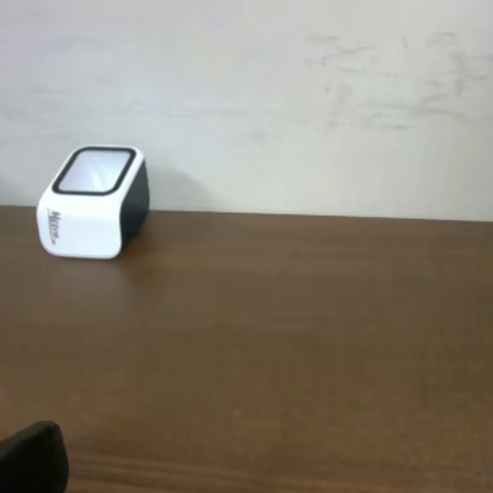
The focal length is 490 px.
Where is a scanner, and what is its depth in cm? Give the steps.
Pixel: (95, 199)
Opposite edges: (39, 202), (148, 202)
Apparent span = 148 - 39 = 109 px
Actual span ≈ 11.8 cm
Distance = focal length * actual span / apparent span = 490 * 11.8 / 109 = 53.0 cm
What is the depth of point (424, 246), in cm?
56.1
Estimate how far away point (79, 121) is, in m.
0.595
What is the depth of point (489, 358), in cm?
38.8
